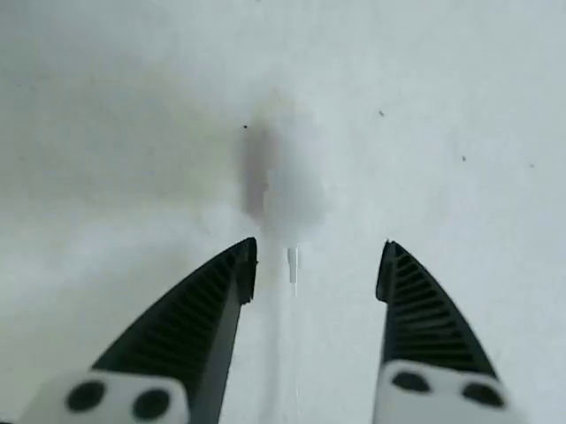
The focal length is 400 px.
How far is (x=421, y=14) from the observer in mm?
151

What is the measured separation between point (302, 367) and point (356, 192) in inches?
3.28

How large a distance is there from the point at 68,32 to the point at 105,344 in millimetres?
110

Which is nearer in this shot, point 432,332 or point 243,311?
point 432,332

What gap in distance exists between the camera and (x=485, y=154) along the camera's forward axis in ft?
0.581

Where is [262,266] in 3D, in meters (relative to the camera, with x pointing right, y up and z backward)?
(-0.012, -0.022, -0.161)

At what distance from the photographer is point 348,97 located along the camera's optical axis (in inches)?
6.00

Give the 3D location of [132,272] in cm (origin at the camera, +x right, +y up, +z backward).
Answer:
(-5.9, -2.2, -14.8)

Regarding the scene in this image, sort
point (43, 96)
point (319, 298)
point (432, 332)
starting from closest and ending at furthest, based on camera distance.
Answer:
point (432, 332) → point (43, 96) → point (319, 298)

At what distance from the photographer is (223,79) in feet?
0.455

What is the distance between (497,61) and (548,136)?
0.048m

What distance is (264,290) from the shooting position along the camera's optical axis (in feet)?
0.540

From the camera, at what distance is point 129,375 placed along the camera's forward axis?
0.078 metres

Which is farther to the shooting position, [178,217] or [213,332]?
[178,217]

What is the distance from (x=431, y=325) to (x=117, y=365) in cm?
6.9

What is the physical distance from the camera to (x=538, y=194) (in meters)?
0.191

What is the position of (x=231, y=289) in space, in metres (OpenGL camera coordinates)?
(-0.017, -0.021, -0.111)

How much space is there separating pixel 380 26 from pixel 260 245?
94 millimetres

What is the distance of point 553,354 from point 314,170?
0.180m

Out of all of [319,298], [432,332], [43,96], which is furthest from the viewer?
[319,298]

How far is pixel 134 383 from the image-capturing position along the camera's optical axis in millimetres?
75

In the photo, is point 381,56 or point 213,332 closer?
point 213,332

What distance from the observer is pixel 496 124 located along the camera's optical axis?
17.5 centimetres
